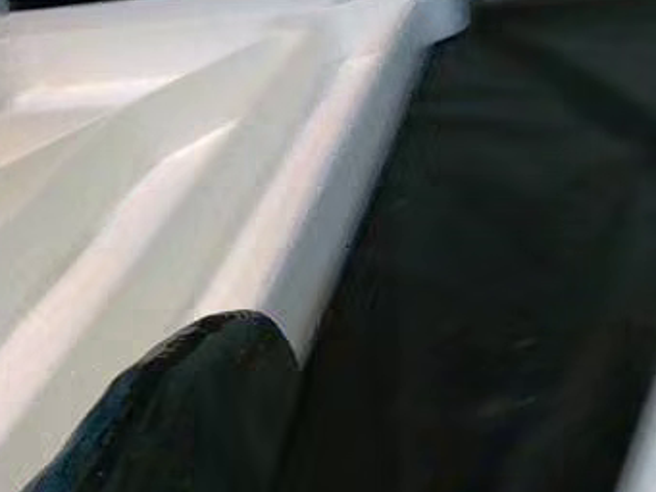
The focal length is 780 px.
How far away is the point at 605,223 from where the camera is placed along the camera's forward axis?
0.952ft

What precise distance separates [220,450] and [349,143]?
0.768 feet

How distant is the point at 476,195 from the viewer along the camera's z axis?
31.7 centimetres

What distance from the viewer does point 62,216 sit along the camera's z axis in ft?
1.053

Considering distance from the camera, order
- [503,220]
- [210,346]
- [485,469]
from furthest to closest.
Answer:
1. [503,220]
2. [485,469]
3. [210,346]

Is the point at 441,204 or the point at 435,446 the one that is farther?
the point at 441,204

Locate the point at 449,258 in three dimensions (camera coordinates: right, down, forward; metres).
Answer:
(0.044, 0.005, 0.282)

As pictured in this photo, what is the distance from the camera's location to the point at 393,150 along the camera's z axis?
35.2 centimetres

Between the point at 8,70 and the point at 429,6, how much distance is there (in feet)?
0.777

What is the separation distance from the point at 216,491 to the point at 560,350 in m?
0.176

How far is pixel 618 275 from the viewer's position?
0.264 meters

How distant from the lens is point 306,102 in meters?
0.348

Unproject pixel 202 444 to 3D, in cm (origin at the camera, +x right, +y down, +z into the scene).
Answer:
(-1.2, 2.0, 8.1)

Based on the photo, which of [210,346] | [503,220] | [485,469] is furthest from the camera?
[503,220]

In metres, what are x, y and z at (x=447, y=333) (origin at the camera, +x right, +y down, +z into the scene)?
(0.039, 0.028, 0.249)

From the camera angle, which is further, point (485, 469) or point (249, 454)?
point (485, 469)

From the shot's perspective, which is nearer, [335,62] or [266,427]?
[266,427]

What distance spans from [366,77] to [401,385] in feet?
0.568

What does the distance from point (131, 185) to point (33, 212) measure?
42mm

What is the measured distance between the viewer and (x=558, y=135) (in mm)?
350

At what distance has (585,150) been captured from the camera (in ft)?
1.101

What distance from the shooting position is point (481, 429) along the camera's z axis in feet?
0.708

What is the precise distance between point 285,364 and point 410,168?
0.241 m
